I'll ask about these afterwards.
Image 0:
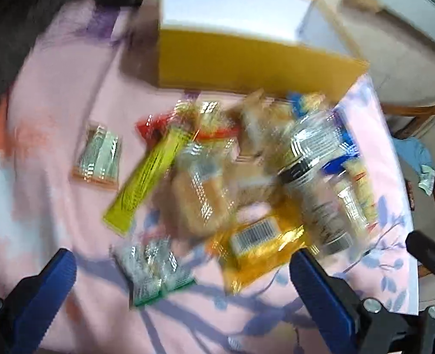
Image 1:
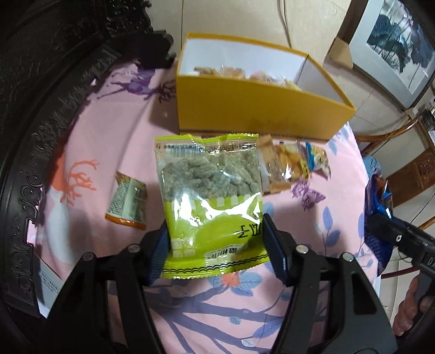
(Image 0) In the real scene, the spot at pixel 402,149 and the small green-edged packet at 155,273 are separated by 1002mm, point to point.
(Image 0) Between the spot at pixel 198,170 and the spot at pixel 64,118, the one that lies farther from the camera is the spot at pixel 64,118.
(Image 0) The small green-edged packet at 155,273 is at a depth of 258mm.
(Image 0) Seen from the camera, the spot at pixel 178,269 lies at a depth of 269mm.
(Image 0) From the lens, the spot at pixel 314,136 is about 332mm away.
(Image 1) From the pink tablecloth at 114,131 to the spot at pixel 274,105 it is 290mm.
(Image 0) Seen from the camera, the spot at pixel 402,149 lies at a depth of 834mm.
